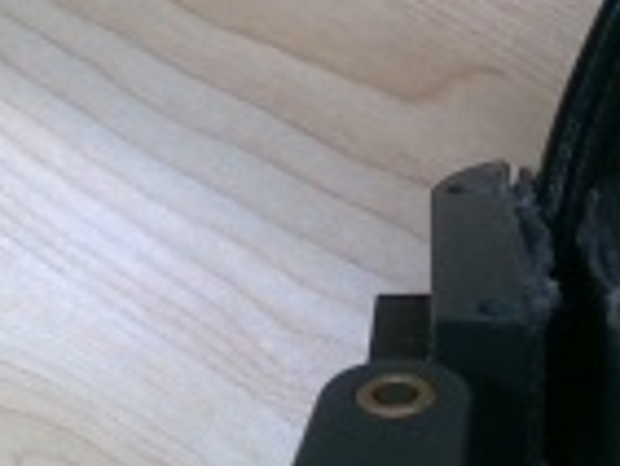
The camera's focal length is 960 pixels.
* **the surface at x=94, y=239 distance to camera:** 21 cm
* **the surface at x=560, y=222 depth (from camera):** 9 cm
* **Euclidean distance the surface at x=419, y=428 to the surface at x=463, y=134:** 12 cm
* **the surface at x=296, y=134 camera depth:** 19 cm
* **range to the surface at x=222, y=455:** 21 cm
